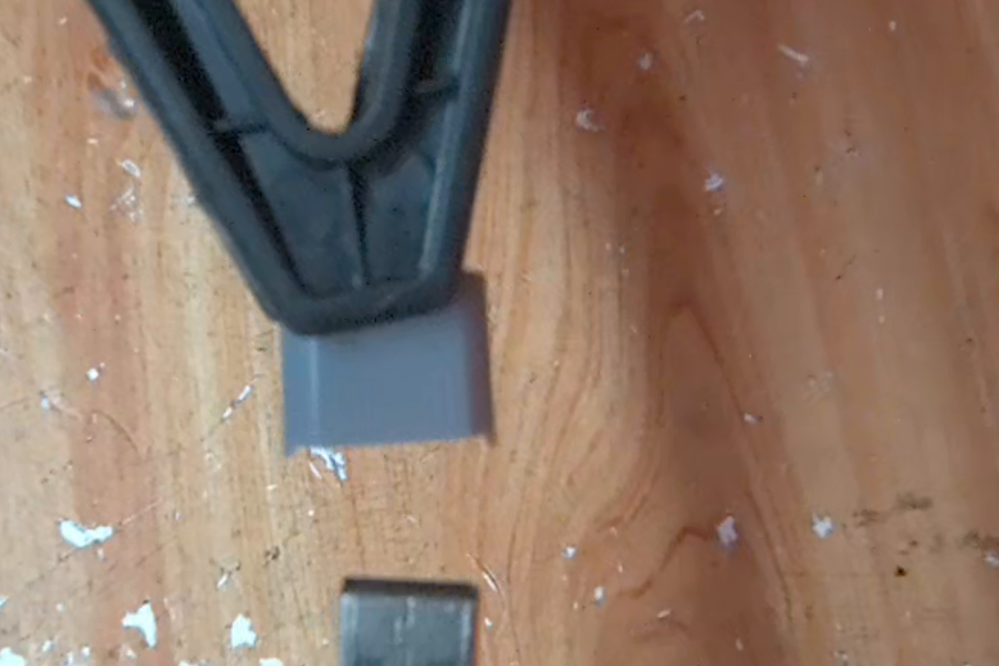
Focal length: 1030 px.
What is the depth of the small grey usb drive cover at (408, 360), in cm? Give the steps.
True size ≈ 1.8 cm
Opposite edges: (284, 370), (487, 355)
Apparent size = √((487 − 284)² + (370 − 355)²) = 204 px
Depth = focal length × true size / apparent size = 1030 × 1.8 / 204 = 9.1 cm
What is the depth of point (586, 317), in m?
0.20
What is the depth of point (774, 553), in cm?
19.6
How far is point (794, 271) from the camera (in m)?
0.21
